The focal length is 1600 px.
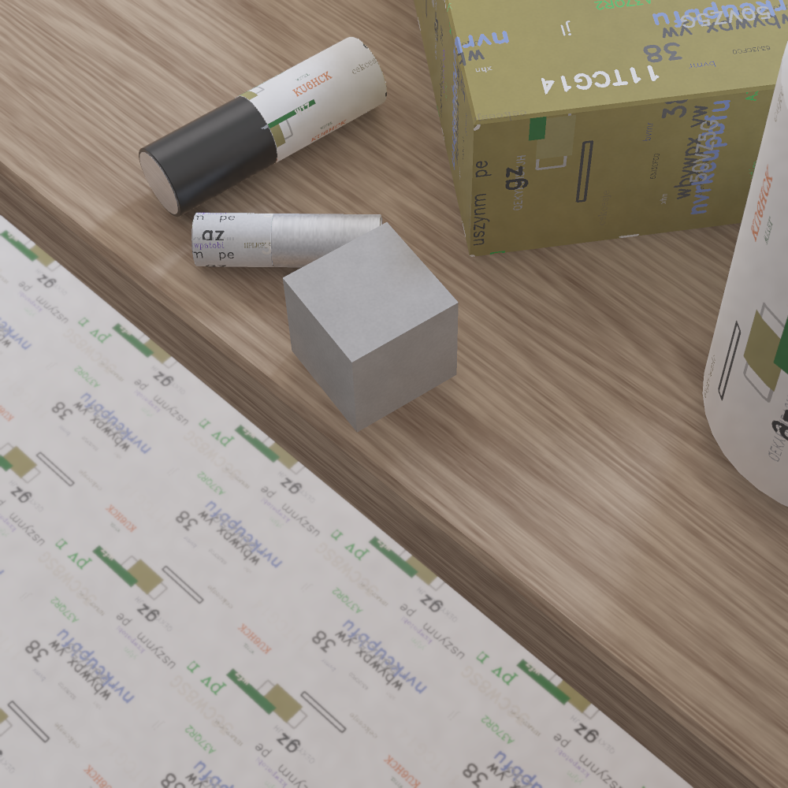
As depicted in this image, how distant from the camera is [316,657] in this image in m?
1.215

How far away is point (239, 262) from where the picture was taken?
1.398 ft

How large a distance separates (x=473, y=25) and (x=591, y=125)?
0.136ft

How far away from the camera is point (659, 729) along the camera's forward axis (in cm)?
37.2

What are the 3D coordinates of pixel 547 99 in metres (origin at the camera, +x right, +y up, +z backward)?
(0.038, 0.072, -0.394)

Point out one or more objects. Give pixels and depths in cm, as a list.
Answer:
- cube [372, 325]: 38.4 cm

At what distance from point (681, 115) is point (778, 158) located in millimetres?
86

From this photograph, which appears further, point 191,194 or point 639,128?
point 191,194

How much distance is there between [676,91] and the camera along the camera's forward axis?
395mm

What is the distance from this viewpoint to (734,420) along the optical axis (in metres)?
0.378

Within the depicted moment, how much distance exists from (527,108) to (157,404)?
0.984 m

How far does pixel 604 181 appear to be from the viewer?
0.415 m

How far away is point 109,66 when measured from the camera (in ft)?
1.565

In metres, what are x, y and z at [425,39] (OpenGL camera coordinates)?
(0.009, 0.104, -0.472)

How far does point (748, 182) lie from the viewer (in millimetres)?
424

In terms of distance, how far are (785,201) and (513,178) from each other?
0.104 meters

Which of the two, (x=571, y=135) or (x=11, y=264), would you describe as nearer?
(x=571, y=135)

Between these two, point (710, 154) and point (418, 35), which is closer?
point (710, 154)
